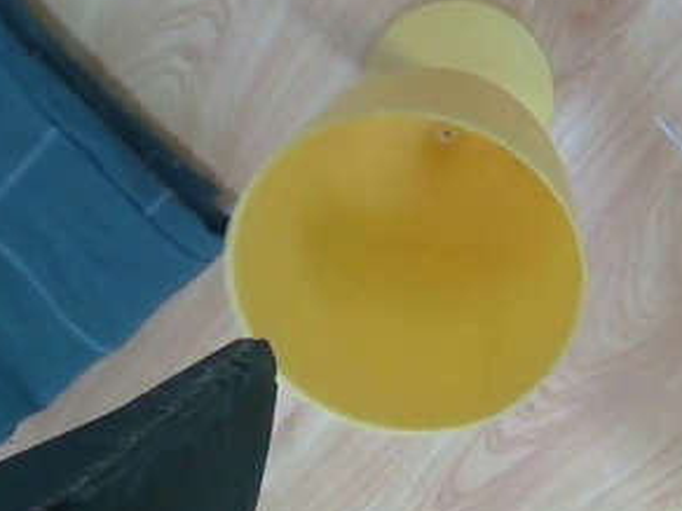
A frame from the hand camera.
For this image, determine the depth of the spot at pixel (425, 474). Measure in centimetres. Roughly 43.9 centimetres from the viewpoint.
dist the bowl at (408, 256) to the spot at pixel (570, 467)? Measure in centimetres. About 21.8 centimetres, straight-line.
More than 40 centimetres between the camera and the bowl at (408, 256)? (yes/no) No
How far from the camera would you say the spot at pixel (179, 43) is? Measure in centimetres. Its depth is about 37.0 centimetres.
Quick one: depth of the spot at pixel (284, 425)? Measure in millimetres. Its depth is about 441 millimetres.
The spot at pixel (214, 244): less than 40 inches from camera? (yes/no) Yes
